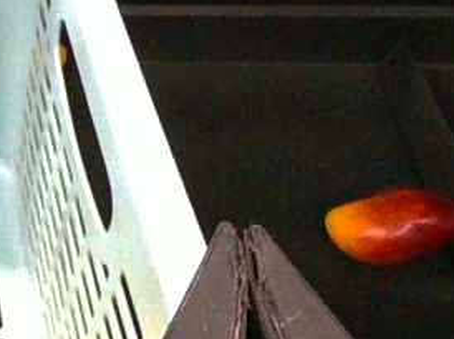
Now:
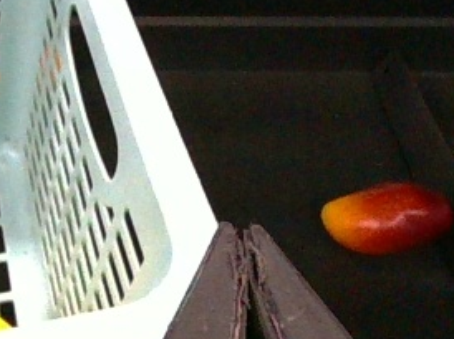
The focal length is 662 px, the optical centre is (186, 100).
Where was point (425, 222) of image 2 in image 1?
[434, 231]
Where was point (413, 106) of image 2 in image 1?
[422, 103]
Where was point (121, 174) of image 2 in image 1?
[116, 229]
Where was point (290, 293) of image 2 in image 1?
on the gripper
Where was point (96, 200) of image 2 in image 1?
[90, 251]
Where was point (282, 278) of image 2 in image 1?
on the gripper
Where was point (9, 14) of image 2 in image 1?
out of view
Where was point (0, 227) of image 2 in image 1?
out of view
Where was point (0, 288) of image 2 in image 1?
out of view
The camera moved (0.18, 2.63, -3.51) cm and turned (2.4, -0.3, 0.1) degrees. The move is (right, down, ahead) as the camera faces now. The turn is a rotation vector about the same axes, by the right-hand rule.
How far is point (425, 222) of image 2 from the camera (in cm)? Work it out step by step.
In image 1: (434, 231)
Lens distortion: small
Corrected for the turn = (434, 231) rotated by (-2.4, 0.3, -0.1) degrees = (441, 260)
Disparity in y = 260 - 222 = 38 px
Pixels from centre = 260 - 100 = 160 px
Depth = (focal length * move down - pixels from centre * move ahead) / disparity = (662 * 2.63 - 160 * (-3.51)) / 38 = (1741.06 - (-561.6)) / 38 = 2302.66 / 38 = 60.6 cm
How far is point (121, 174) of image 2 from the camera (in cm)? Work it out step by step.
In image 1: (116, 229)
Lens distortion: small
Corrected for the turn = (116, 229) rotated by (-2.4, 0.3, -0.1) degrees = (119, 258)
Disparity in y = 258 - 174 = 84 px
Pixels from centre = 258 - 100 = 158 px
Depth = (focal length * move down - pixels from centre * move ahead) / disparity = (662 * 2.63 - 158 * (-3.51)) / 84 = (1741.06 - (-554.58)) / 84 = 2295.64 / 84 = 27.3 cm
